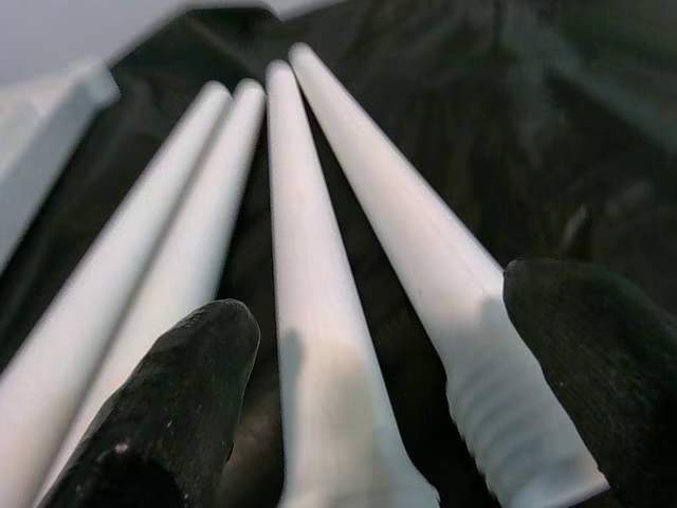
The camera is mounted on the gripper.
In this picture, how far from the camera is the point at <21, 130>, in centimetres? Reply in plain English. Estimated at 31.0cm.
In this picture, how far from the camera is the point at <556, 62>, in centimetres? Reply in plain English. Estimated at 27.5cm.
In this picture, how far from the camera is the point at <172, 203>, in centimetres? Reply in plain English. Estimated at 21.1cm.
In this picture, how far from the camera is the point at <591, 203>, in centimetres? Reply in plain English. Estimated at 16.7cm.
